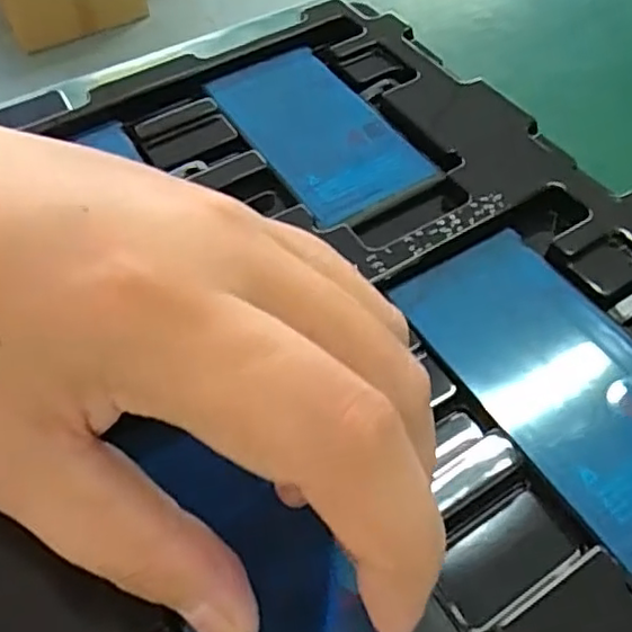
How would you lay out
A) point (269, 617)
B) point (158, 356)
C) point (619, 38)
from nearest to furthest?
point (158, 356), point (269, 617), point (619, 38)

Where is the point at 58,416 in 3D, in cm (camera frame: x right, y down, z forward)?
(-4.5, 1.7, 12.6)

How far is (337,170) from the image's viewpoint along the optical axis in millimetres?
243

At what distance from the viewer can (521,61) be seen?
0.463 m

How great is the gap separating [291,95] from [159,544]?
0.613 feet

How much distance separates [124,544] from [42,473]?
0.067 feet

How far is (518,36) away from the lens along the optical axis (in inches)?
18.91

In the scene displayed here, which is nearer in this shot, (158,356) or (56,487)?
(158,356)

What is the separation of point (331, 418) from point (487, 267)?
12.5 centimetres

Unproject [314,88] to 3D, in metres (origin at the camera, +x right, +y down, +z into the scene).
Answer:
(-0.001, -0.092, 0.270)

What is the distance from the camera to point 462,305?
208mm

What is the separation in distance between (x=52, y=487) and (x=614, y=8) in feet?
1.669

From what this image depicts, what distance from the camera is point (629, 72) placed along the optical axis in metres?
0.459

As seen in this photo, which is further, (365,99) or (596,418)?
(365,99)

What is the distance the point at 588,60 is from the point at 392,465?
17.75 inches

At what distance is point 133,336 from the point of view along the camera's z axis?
4.25 inches

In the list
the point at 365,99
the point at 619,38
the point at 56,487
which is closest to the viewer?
the point at 56,487

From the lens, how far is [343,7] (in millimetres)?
292

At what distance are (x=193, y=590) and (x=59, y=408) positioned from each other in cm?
4.6

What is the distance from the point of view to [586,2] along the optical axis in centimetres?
48.8

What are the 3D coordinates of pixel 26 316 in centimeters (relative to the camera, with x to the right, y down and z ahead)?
(-4.8, -0.1, 11.6)

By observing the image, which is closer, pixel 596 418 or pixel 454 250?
pixel 596 418

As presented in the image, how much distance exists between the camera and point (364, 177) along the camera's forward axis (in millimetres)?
240
